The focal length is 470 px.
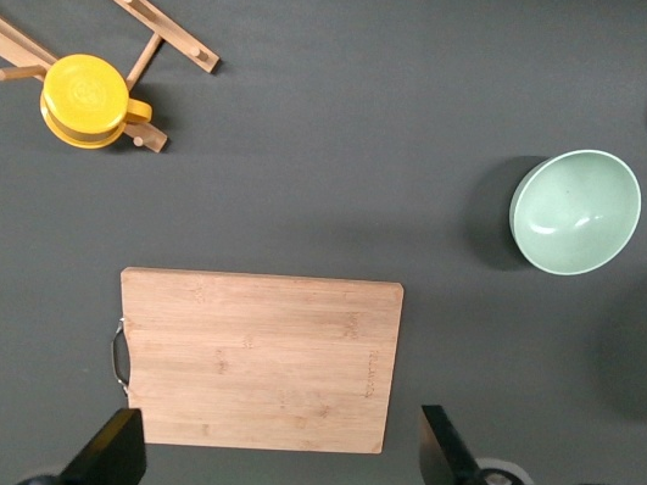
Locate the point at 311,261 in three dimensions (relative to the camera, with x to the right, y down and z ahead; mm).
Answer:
(-14, 23, 556)

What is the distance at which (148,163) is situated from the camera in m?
0.52

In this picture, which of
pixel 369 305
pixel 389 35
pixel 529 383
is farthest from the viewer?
pixel 529 383

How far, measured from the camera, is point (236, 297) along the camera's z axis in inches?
21.74

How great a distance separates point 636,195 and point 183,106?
19.11 inches

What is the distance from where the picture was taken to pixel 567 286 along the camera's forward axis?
580mm

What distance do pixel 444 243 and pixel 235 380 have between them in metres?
0.30

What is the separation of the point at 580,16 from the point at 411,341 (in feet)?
1.32

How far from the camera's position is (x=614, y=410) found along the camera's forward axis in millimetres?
628

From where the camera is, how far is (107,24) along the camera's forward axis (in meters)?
0.48

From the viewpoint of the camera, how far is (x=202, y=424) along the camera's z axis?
0.60 meters

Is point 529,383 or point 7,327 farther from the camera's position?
point 529,383

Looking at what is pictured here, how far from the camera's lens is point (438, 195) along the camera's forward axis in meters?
0.54

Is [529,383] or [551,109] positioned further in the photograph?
[529,383]

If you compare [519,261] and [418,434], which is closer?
[519,261]

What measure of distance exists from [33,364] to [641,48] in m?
0.79

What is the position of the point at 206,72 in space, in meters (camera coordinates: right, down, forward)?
(-0.123, -0.178, 0.497)

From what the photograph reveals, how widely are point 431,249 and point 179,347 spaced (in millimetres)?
326

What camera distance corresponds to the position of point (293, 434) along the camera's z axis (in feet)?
1.99

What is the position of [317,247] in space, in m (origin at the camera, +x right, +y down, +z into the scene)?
(-0.007, 0.007, 0.553)

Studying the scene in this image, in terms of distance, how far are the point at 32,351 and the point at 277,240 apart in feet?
1.11

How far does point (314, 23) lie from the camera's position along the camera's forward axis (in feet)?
1.61

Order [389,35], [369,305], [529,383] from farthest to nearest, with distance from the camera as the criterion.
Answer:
[529,383] → [369,305] → [389,35]
